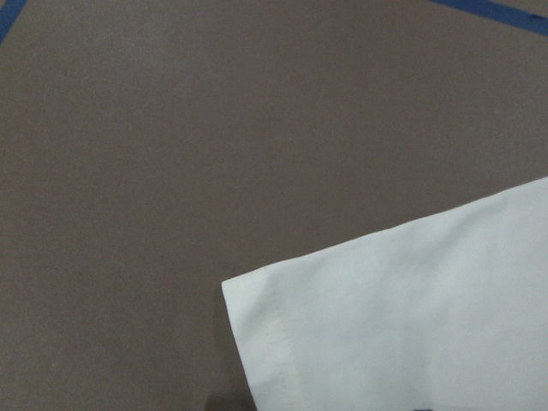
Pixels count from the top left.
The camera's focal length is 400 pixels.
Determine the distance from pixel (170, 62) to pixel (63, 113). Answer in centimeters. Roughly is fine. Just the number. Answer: 5
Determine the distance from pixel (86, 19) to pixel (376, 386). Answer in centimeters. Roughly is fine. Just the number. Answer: 20
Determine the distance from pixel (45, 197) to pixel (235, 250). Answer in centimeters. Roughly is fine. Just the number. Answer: 8
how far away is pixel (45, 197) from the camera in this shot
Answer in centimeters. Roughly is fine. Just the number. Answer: 17
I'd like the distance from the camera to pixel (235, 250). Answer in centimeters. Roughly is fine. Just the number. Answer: 16
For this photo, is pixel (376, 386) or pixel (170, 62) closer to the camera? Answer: pixel (376, 386)
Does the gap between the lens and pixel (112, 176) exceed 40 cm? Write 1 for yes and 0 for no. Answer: 0
